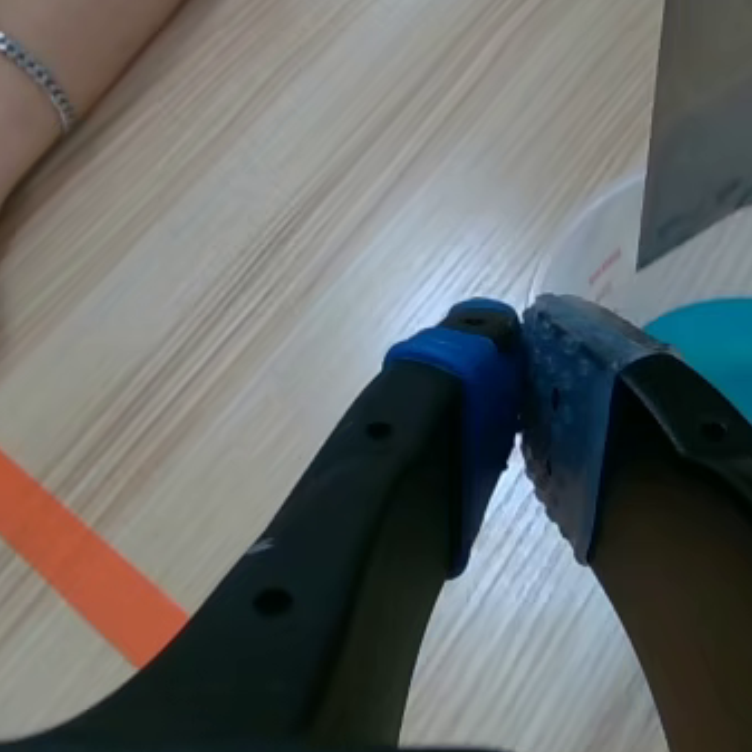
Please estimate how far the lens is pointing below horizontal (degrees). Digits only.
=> 55
